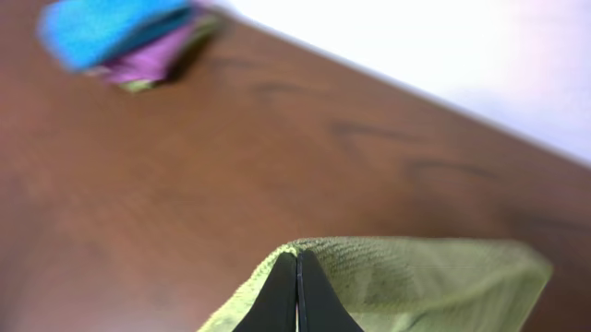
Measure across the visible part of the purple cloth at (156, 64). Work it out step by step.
Real span ≈ 4.1 cm
Edge pixels: (147, 45), (163, 77)
Span in the image = √((163 − 147)² + (77 − 45)²) = 36 px
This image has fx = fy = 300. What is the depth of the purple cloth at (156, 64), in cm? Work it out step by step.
Distance from the camera = focal length × real span ÷ span in the image = 300 × 4.1 ÷ 36 = 34.2 cm
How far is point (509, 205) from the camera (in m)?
0.291
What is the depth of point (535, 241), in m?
0.273
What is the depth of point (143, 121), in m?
0.363
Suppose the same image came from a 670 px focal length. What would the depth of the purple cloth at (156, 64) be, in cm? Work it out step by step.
Distance from the camera = focal length × real span ÷ span in the image = 670 × 4.1 ÷ 36 = 76.3 cm
